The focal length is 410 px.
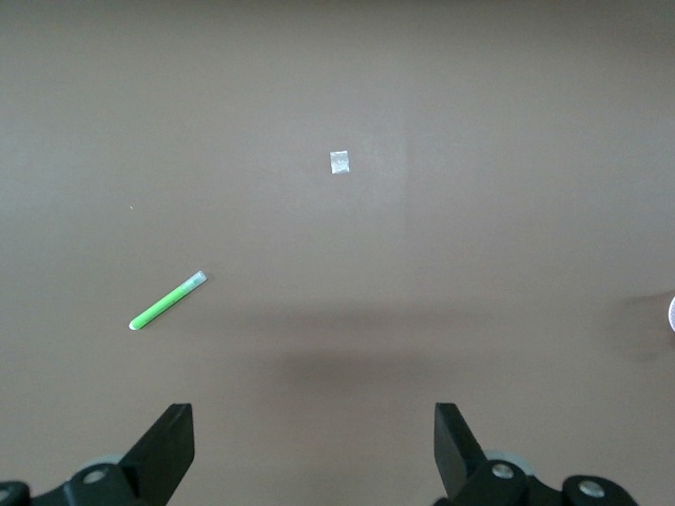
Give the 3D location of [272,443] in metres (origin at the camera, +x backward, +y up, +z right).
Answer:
(-0.601, -0.275, -0.101)

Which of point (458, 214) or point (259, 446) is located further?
point (259, 446)

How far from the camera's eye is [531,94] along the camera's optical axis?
21.51 inches

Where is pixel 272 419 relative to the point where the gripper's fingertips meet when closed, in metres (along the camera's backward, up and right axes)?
(-0.434, -0.175, -0.090)

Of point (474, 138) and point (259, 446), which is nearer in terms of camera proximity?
point (474, 138)

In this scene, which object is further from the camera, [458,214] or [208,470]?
[208,470]

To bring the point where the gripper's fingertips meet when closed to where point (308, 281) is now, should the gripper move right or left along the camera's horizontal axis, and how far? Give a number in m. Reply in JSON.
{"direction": "left", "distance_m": 0.035}

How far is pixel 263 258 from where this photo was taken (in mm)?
580

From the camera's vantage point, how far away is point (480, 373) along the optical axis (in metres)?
0.581

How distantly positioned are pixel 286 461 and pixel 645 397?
0.524 m

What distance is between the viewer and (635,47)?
53.6cm

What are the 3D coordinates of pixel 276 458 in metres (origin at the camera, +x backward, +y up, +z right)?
(-0.603, -0.297, -0.095)

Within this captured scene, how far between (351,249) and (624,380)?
1.406 ft

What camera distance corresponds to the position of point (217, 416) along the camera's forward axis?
0.601m

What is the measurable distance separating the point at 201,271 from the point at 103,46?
34.0 centimetres

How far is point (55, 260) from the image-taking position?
592mm

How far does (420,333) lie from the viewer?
580 mm

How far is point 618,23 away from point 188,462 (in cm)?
68.8

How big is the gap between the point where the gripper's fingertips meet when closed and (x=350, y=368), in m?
0.435

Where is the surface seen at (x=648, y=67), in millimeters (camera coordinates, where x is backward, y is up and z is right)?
(-537, 251, 407)

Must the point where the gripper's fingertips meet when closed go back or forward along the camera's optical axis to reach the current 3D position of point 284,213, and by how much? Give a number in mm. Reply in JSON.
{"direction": "forward", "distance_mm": 409}

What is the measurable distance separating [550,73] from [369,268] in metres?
0.357

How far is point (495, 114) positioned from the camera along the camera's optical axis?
550 mm

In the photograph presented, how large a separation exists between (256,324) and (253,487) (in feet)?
0.820

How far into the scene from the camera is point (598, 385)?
0.575m
